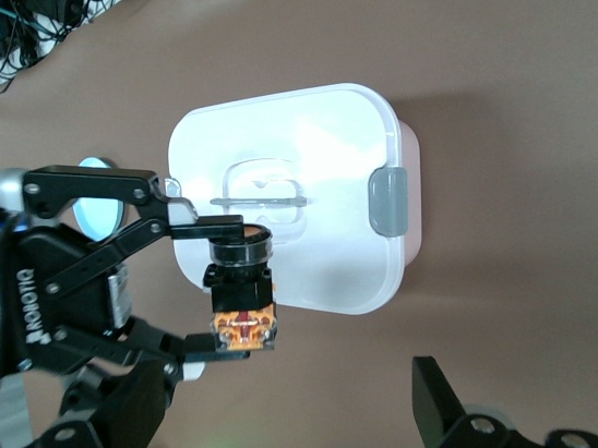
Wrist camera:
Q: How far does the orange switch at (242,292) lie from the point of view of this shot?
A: 218 millimetres
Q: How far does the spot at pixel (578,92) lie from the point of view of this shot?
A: 424 millimetres
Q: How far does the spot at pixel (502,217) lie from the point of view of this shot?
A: 482 millimetres
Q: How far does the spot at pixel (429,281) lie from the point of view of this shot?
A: 541 millimetres
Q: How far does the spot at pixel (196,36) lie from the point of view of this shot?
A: 728 millimetres
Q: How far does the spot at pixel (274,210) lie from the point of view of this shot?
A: 482 millimetres
